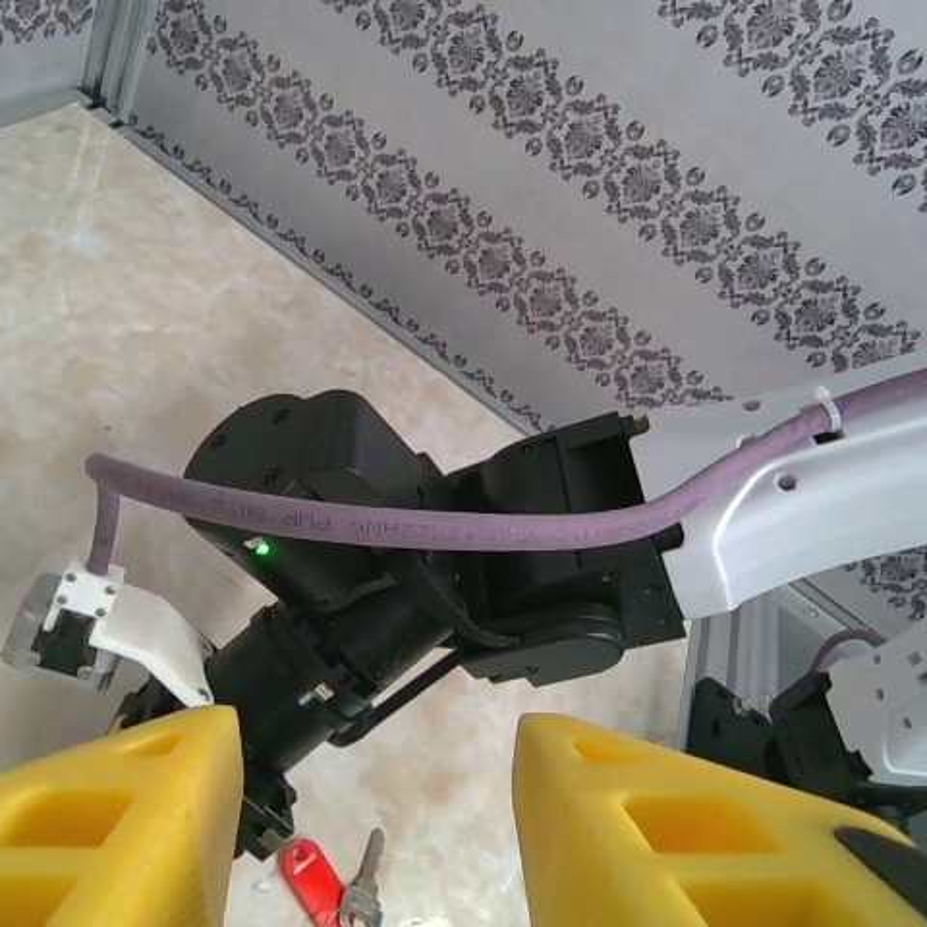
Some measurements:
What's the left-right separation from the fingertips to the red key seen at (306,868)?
3.5cm left
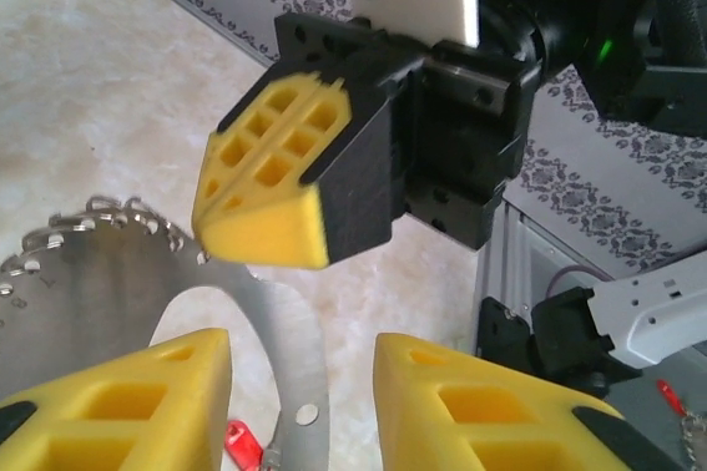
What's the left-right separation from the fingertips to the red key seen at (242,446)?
4.5cm left
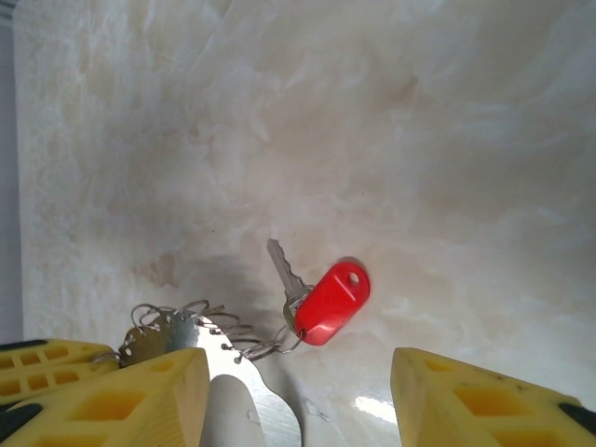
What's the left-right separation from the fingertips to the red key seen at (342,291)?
1.9cm right
